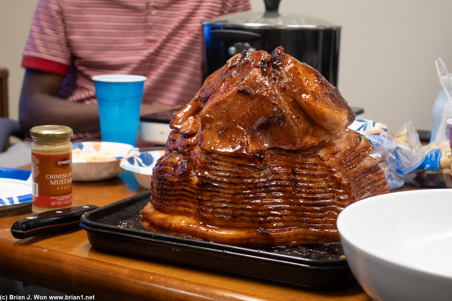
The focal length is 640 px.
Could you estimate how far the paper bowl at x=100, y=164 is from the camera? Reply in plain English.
95.9 centimeters, roughly.
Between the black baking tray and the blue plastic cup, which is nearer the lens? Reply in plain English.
Closer: the black baking tray
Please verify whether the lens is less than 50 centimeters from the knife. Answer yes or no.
no
